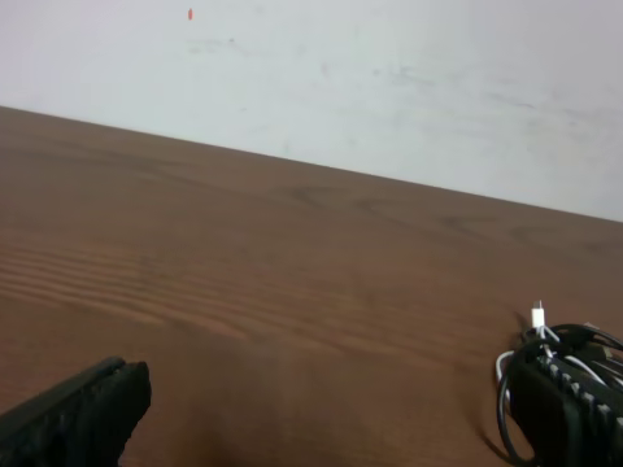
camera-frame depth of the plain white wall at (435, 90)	550mm
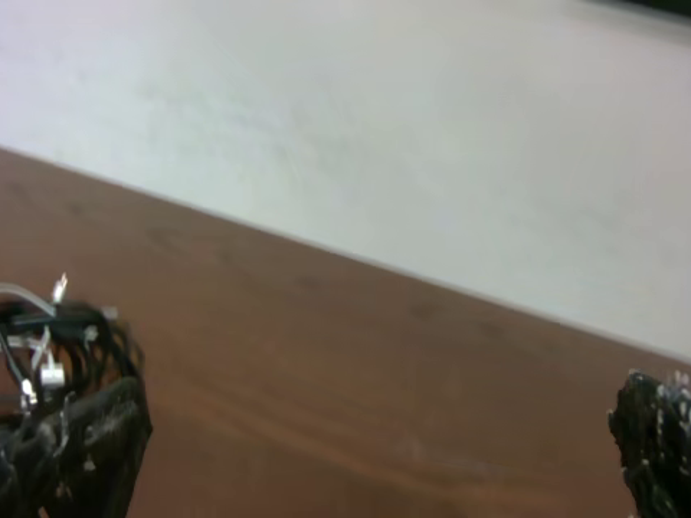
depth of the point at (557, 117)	530mm
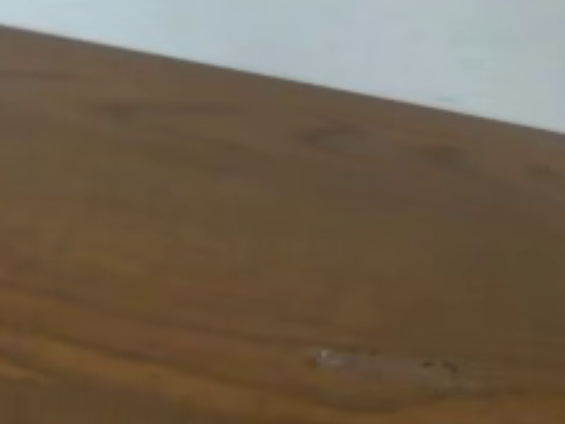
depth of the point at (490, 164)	549mm
